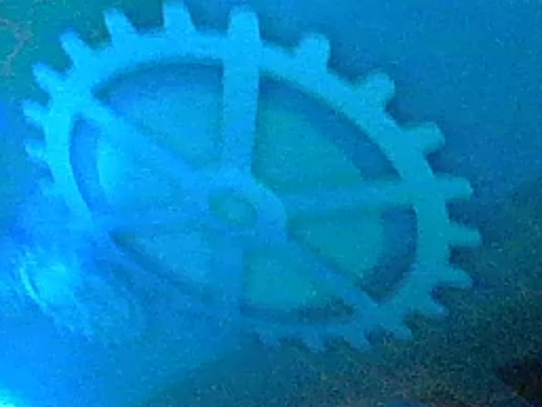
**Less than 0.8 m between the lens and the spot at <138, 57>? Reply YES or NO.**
YES.

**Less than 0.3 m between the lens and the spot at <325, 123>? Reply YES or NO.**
NO.

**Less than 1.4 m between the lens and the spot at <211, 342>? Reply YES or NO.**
YES.

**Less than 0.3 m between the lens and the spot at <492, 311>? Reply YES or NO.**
NO.

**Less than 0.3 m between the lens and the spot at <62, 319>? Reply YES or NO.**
NO.

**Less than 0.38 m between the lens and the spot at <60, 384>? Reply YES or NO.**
NO.

